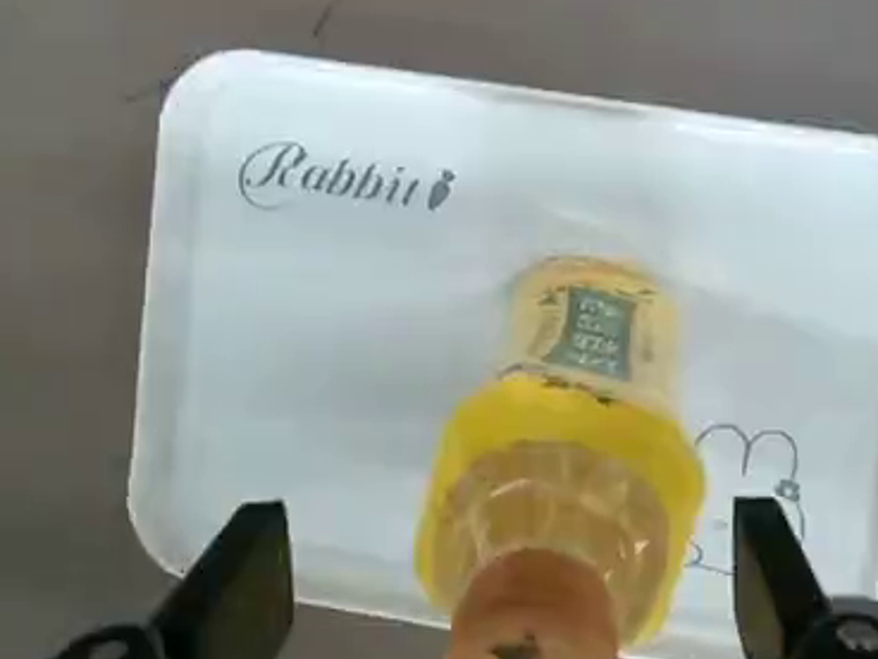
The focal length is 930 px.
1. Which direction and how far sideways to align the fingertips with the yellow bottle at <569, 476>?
Just about 9 mm to the right.
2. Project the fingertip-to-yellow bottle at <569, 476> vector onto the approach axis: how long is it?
32 mm from the fingertips.
